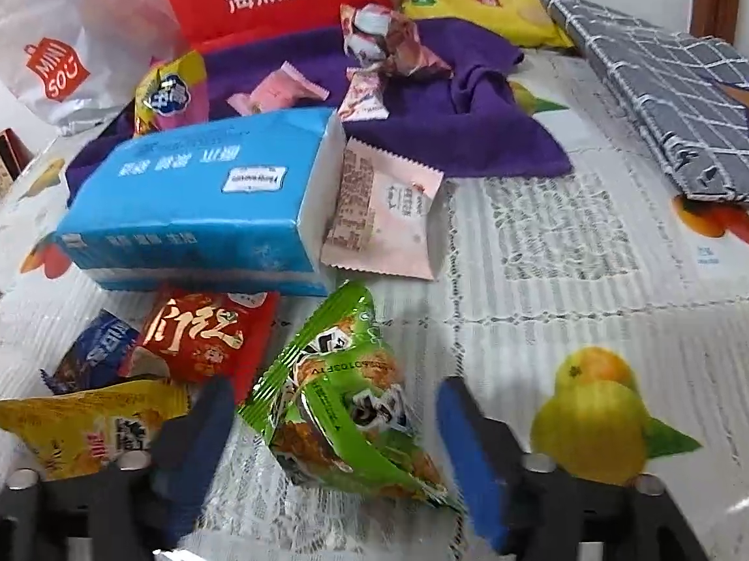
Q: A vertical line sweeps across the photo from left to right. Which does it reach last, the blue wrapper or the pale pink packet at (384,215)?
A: the pale pink packet
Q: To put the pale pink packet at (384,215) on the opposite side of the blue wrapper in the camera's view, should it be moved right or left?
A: left
